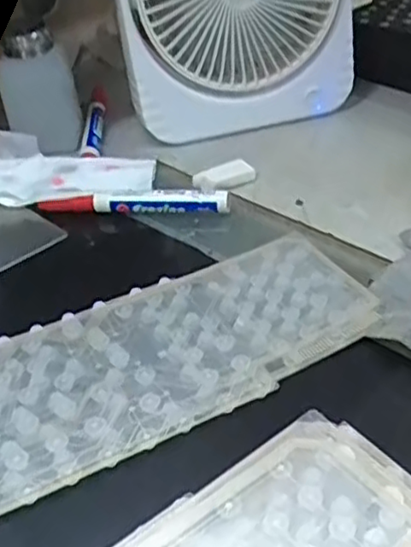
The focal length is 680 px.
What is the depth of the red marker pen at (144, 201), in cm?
48.9
